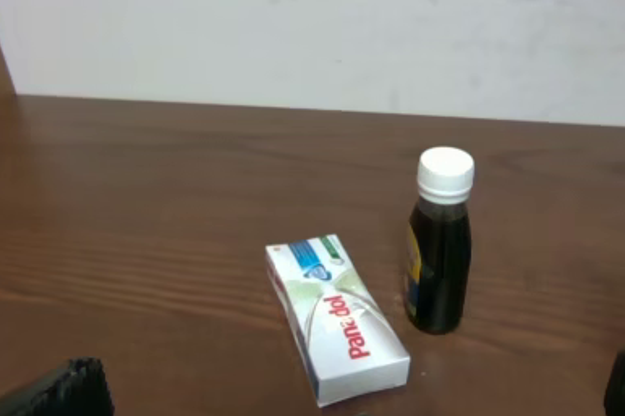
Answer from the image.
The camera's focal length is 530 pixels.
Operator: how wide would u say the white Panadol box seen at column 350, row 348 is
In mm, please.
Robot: around 49mm
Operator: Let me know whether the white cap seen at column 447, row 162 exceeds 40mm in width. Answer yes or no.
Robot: no
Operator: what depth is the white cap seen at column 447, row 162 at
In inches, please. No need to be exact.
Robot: around 11in
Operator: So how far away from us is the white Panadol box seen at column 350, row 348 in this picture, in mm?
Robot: around 276mm
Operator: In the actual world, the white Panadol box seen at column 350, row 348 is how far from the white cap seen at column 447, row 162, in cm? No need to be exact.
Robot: around 11cm
